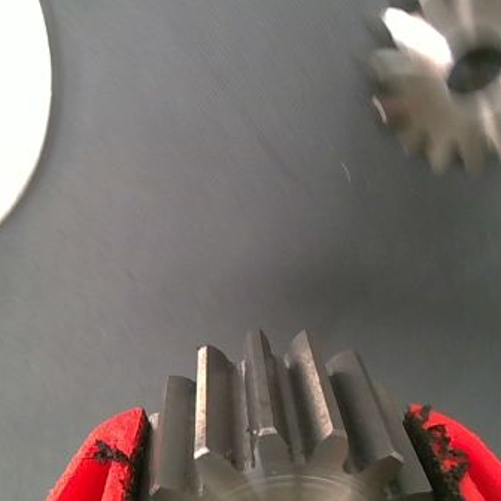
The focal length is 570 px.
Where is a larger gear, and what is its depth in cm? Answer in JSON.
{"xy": [287, 495], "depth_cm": 7.5}
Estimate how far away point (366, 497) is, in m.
0.076
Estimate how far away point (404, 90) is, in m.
0.154
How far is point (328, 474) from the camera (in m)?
0.074
